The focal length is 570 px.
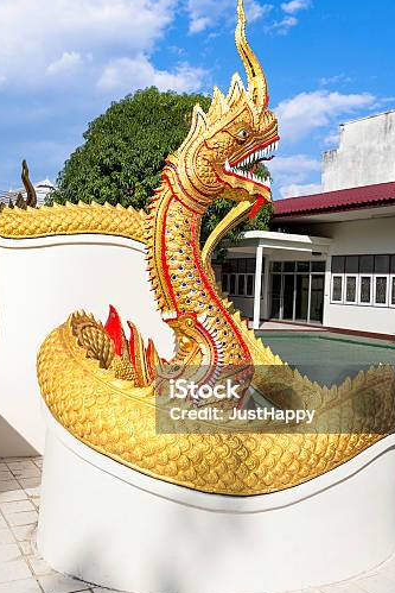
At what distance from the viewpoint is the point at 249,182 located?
12.0 ft

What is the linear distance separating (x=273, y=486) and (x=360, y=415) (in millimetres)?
577

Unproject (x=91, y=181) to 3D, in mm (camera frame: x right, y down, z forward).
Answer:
(-2516, -2745, 13459)

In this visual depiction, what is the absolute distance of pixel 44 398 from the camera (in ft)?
10.5

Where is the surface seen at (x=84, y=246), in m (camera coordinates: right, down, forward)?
(-0.99, -0.44, 4.97)

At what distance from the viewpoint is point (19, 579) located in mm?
2886

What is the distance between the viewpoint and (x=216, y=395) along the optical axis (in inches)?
132

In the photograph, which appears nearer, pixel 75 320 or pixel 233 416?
pixel 233 416

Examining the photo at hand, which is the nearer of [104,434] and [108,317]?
[104,434]

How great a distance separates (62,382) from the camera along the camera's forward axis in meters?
3.05

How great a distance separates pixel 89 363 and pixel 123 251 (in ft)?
6.76

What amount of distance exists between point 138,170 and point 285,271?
920 cm

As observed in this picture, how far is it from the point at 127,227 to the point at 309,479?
9.66ft

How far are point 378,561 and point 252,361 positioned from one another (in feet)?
4.32

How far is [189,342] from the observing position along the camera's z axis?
365 cm

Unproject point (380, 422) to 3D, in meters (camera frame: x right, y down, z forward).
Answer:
(0.93, 0.64, 2.89)

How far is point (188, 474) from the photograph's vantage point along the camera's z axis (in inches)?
103

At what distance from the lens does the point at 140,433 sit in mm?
2662

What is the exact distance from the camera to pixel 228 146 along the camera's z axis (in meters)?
3.53

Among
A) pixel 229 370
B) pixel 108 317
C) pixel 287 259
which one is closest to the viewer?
pixel 229 370

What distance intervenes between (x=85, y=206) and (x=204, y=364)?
2.16m

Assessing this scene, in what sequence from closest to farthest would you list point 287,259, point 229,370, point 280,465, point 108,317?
point 280,465, point 229,370, point 108,317, point 287,259
